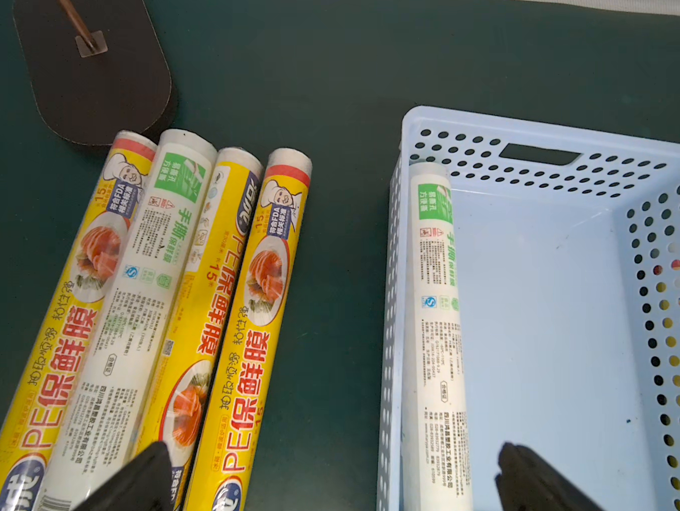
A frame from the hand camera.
<question>What distance lies between the basket seen at (611, 377) and the tips of the gripper?
A: 31.8 cm B: 60.0 cm</question>
<answer>A</answer>
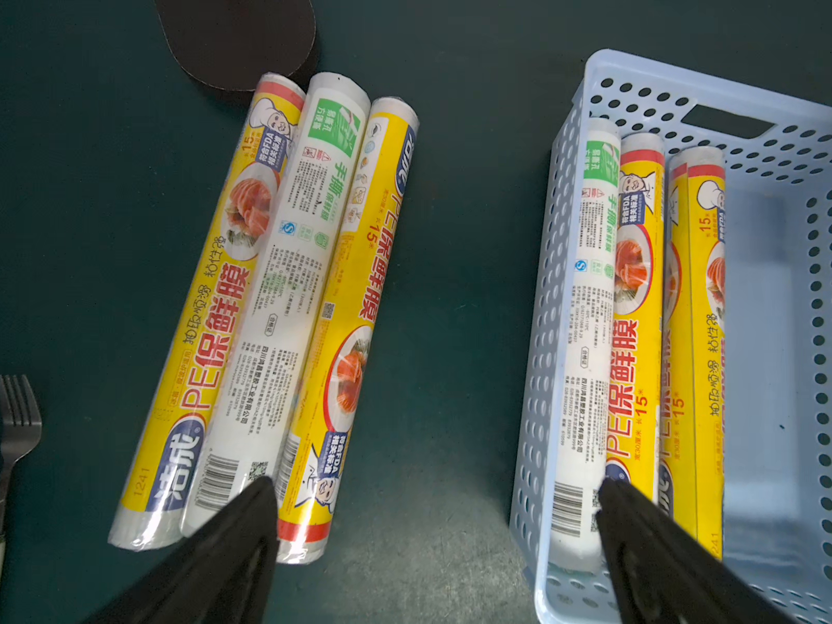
<question>What distance lies between the basket seen at (800, 185) and the tips of the gripper?
A: 89.4 cm B: 193.9 cm C: 19.0 cm D: 41.3 cm</question>
<answer>D</answer>
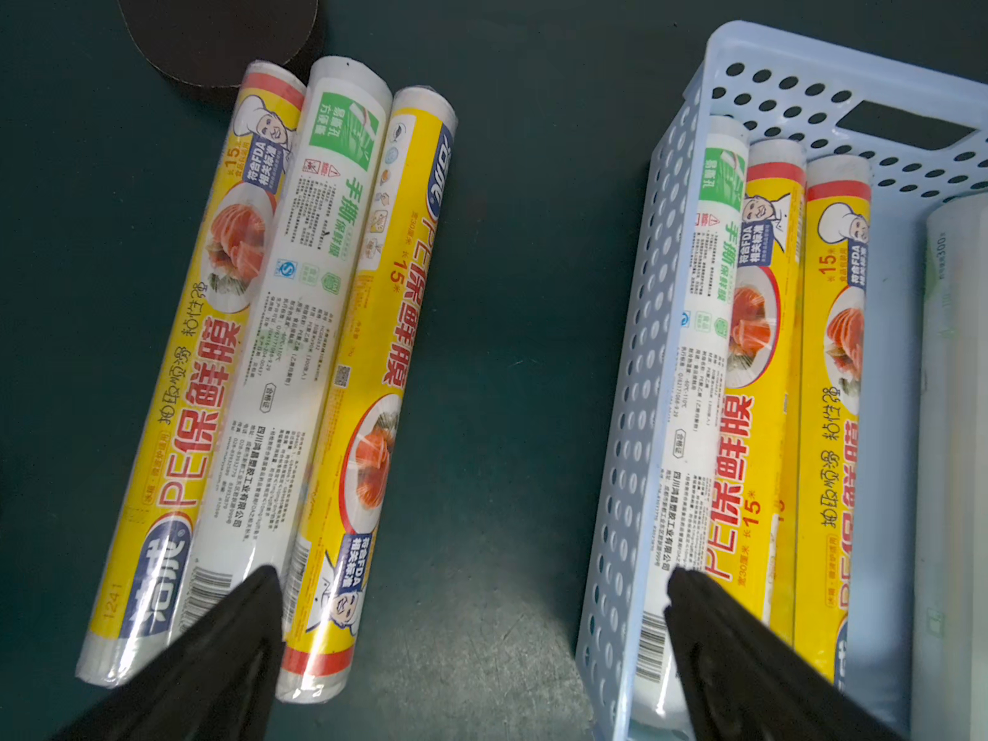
<question>What distance lies between the basket seen at (785, 81) and the tips of the gripper?
A: 47.7 cm B: 27.1 cm</question>
<answer>B</answer>
